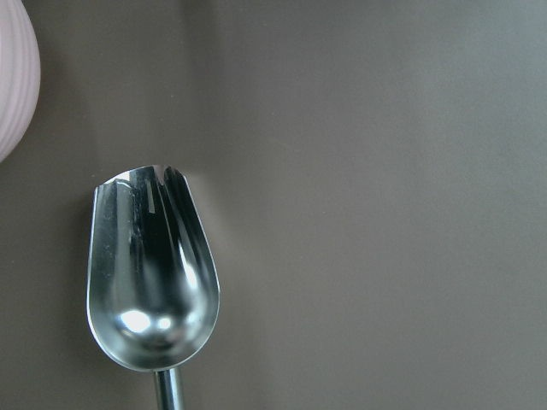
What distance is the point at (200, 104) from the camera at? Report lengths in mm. Along the camera's viewing axis, the point at (200, 104) is 306 mm out.
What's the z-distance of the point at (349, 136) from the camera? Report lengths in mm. Relative to the camera, the point at (349, 136) sits at a depth of 304 mm.
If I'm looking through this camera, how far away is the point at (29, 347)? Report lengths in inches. The estimated depth of the point at (29, 347) from the camera is 13.0 in.
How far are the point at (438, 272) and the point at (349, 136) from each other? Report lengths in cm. The point at (438, 272) and the point at (349, 136) sit about 12.7 cm from each other.
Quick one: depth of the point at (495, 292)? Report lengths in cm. Measured from the camera, the point at (495, 292) is 31.1 cm away.
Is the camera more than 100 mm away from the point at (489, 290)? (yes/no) Yes.
